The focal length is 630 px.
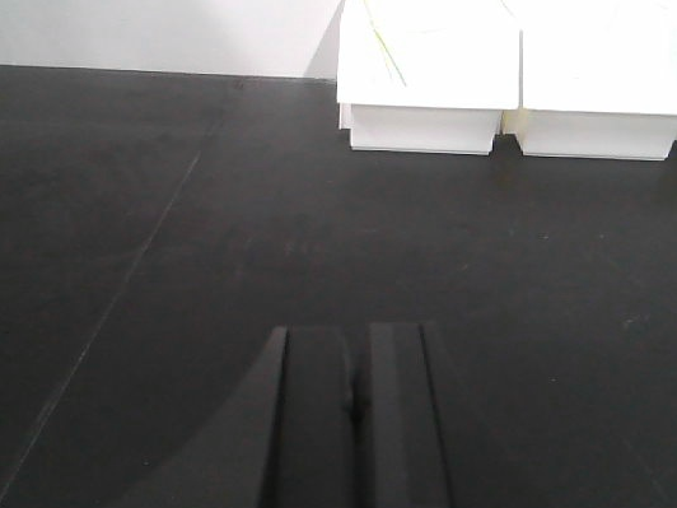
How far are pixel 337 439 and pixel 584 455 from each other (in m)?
0.247

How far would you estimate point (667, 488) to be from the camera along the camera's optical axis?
0.927 feet

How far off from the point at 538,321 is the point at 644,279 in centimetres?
9.4

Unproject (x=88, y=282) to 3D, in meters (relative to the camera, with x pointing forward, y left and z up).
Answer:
(0.399, 0.155, -0.017)

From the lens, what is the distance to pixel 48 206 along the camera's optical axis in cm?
47.5

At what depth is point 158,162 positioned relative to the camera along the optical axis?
1.770 ft

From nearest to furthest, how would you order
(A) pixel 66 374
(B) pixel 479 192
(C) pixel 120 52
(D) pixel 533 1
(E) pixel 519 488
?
(E) pixel 519 488 → (A) pixel 66 374 → (B) pixel 479 192 → (D) pixel 533 1 → (C) pixel 120 52

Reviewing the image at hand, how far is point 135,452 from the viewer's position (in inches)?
11.52

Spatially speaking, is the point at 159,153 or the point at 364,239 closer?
the point at 364,239

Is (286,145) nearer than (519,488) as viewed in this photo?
No

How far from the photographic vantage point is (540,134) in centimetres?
54.5

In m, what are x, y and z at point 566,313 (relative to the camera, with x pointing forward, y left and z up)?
(0.380, -0.138, -0.036)

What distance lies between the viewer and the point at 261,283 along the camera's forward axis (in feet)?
1.310

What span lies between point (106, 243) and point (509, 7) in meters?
0.491

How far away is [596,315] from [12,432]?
12.57 inches

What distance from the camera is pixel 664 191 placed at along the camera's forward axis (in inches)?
20.33

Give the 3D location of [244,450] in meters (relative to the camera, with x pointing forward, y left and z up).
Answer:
(0.081, 0.012, -0.025)

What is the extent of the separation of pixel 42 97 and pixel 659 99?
1.957 ft

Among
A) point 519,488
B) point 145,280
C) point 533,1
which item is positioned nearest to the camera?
point 519,488

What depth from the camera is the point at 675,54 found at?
1.807 ft

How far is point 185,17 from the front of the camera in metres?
0.717

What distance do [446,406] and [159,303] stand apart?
31.5 centimetres

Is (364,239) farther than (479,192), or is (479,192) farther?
(479,192)
